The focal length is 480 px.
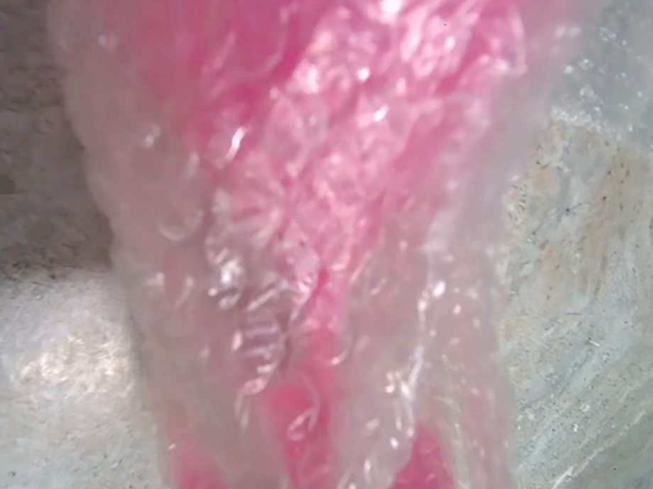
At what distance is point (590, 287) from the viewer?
0.233 metres

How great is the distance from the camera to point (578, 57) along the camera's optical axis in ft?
0.596

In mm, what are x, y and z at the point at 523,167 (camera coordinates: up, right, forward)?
(27, 76, 187)

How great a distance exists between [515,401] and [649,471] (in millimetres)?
190

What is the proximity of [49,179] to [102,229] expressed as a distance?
17mm

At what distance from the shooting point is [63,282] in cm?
12.2

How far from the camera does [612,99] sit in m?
0.197

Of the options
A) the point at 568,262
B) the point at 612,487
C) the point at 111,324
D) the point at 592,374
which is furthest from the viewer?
the point at 612,487

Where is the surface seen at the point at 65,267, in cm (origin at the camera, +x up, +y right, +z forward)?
(-0.6, -6.8, 12.1)

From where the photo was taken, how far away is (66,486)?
0.453ft

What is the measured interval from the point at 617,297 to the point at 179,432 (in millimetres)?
223

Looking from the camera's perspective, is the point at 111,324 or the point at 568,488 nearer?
the point at 111,324

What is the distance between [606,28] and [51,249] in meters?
0.200

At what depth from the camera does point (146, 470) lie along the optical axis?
150 millimetres

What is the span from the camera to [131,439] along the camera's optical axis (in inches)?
5.67

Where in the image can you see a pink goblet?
(305, 134)

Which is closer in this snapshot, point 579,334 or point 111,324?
point 111,324

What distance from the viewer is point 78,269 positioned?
0.402 ft
